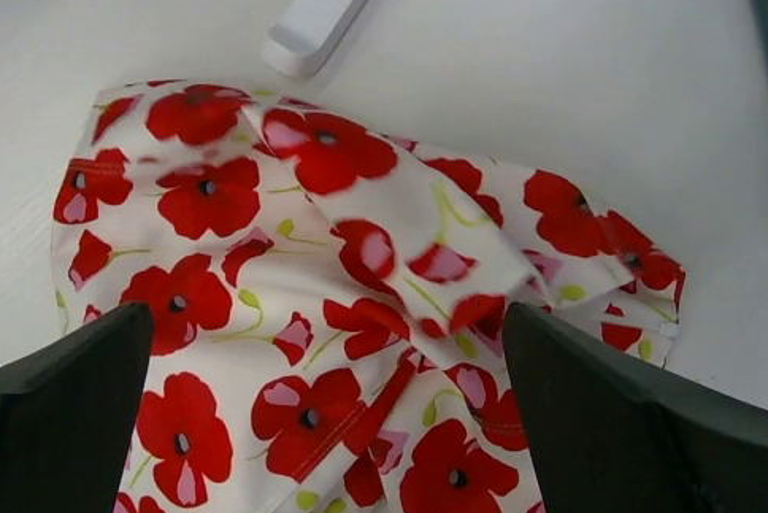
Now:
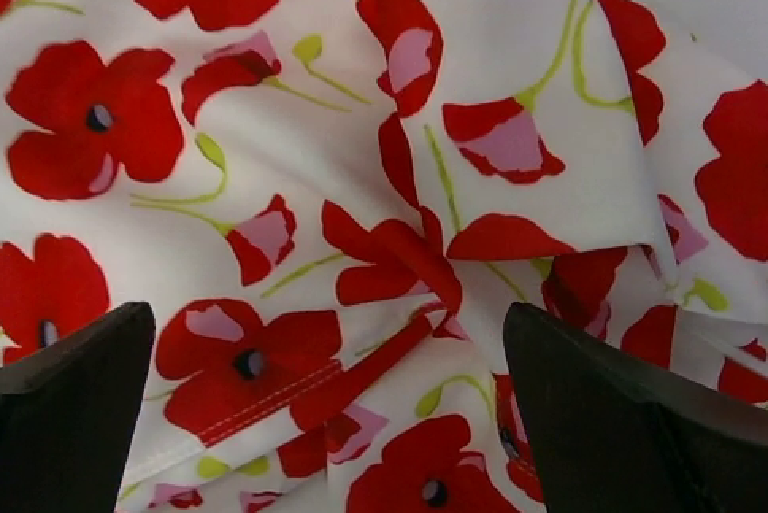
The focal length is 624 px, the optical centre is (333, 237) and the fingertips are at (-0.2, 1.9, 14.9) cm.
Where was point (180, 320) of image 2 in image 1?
[260, 398]
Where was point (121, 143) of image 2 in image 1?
[194, 313]
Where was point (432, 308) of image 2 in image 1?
[410, 353]
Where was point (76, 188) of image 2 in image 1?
[177, 343]
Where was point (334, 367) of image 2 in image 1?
[361, 406]
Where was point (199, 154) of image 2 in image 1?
[241, 304]
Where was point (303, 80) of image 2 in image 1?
[288, 244]
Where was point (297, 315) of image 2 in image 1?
[327, 375]
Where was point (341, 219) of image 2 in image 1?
[335, 308]
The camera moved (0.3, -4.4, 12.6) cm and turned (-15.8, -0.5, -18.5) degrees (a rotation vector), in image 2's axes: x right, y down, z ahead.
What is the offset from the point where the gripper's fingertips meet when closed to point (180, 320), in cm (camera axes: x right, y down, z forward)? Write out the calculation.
In image 1: (260, 398)
Lens distortion: small
Corrected for the turn = (260, 398) rotated by (15.8, 0.5, 18.5) degrees = (249, 196)
Shift in y = 196 − 320 = -124 px
Pixels from centre = 196 − 237 = -41 px
Depth = (focal length × move down − pixels from centre × move ahead) / shift = (624 × (-4.4) − (-41) × 12.6) / (-124) = (-2745.6 − (-516.6)) / (-124) = -2229 / (-124) = 18.0 cm
Right of the camera = (x − centre x) × depth / focal length = (180 − 333) × 18.0 / 624 = -4.4 cm
Down from the camera = (y − centre y) × depth / focal length = (320 − 237) × 18.0 / 624 = 2.4 cm
From the fingertips = (right, down, depth) − fingertips = (-4.4, 2.4, 18.0) − (-0.2, 1.9, 14.9) = (-4.2, 0.5, 3.1) cm
Would the fingertips close on that exact spot? no
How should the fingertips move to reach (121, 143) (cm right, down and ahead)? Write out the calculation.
In image 1: (194, 313)
Lens distortion: small
Corrected for the turn = (194, 313) rotated by (15.8, 0.5, 18.5) degrees = (209, 95)
Shift in x = 209 − 121 = 88 px
Pixels from centre = 209 − 333 = -124 px
Depth = (focal length × move right − pixels from centre × move ahead) / shift = (624 × 0.3 − (-124) × 12.6) / 88 = (187.2 − (-1562.4)) / 88 = 1749.6 / 88 = 19.9 cm
Right of the camera = (x − centre x) × depth / focal length = (121 − 333) × 19.9 / 624 = -6.8 cm
Down from the camera = (y − centre y) × depth / focal length = (143 − 237) × 19.9 / 624 = -3.0 cm
From the fingertips = (right, down, depth) − fingertips = (-6.8, -3.0, 19.9) − (-0.2, 1.9, 14.9) = (-6.6, -4.9, 5.0) cm
Would the fingertips close on that exact spot? no
